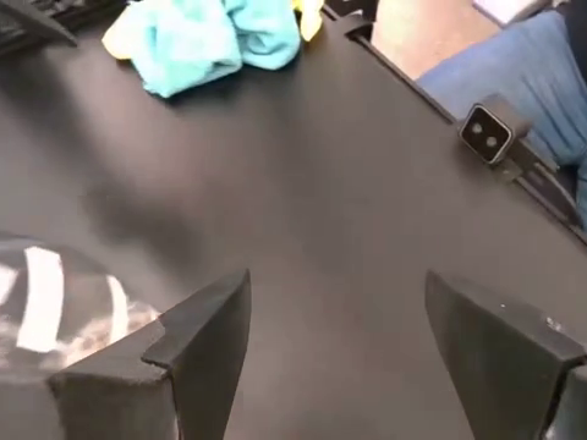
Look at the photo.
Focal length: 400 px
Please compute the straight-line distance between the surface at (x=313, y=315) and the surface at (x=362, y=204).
Approx. 10.7 centimeters.
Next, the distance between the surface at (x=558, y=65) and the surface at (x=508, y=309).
Approx. 79.6 centimeters.
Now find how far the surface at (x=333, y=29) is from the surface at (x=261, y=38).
Approx. 9.9 centimeters.
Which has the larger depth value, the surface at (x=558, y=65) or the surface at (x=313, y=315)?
The surface at (x=558, y=65).
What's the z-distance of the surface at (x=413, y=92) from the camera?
Approx. 40.8 centimeters.
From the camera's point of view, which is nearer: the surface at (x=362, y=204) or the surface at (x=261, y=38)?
The surface at (x=362, y=204).
